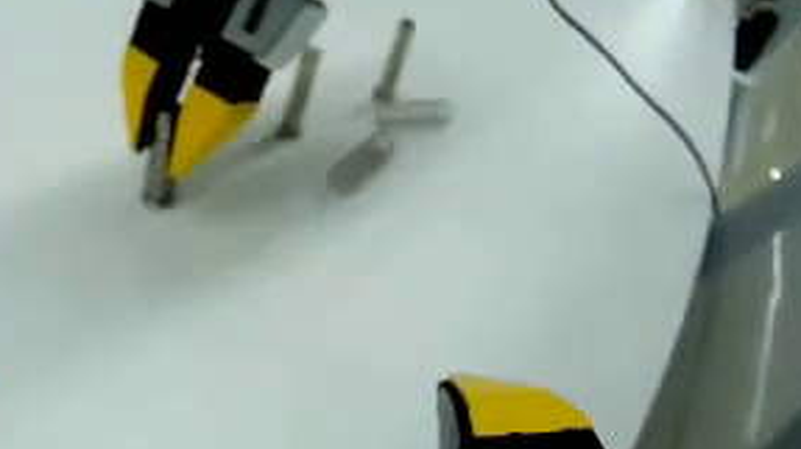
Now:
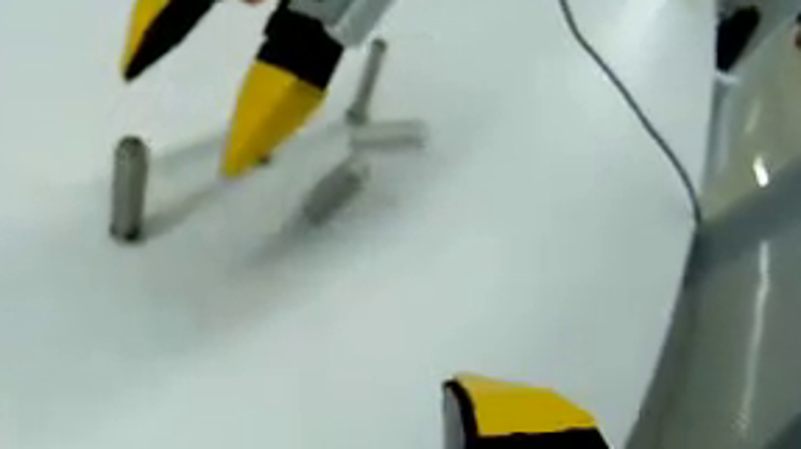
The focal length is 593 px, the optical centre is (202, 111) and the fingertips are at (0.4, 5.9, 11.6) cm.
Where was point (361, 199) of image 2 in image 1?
[384, 176]
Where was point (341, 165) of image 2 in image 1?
[368, 141]
